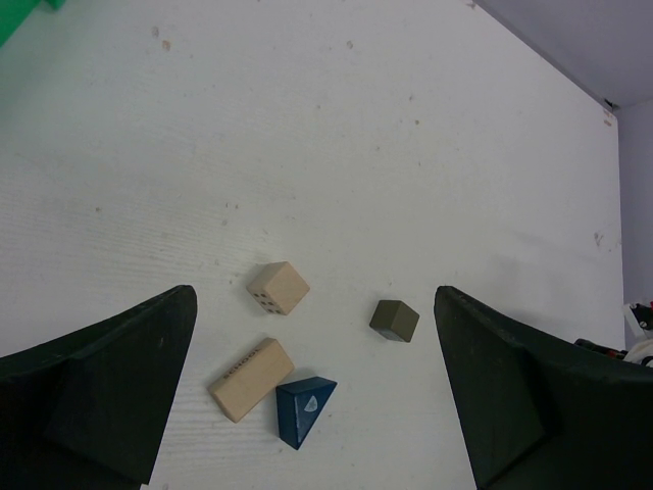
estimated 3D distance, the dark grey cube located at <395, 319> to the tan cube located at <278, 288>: 4.7 in
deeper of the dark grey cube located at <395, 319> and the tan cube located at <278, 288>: The dark grey cube
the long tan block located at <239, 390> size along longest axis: 2.4 in
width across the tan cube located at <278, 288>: 1.5 in
